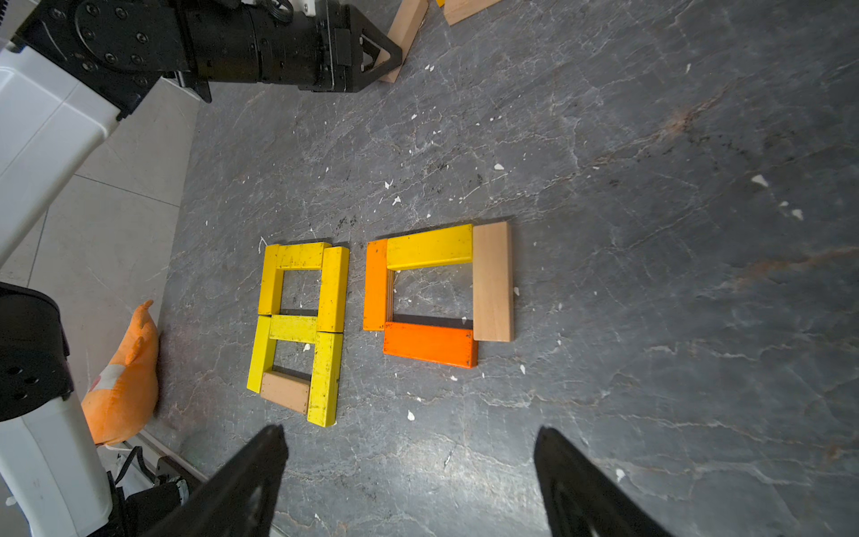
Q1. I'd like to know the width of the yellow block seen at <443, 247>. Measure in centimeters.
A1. 3.2

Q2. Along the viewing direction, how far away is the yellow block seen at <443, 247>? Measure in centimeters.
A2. 27.2

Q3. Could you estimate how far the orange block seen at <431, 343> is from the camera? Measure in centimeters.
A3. 26.4

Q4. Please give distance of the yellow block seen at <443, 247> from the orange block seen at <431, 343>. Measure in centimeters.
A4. 8.1

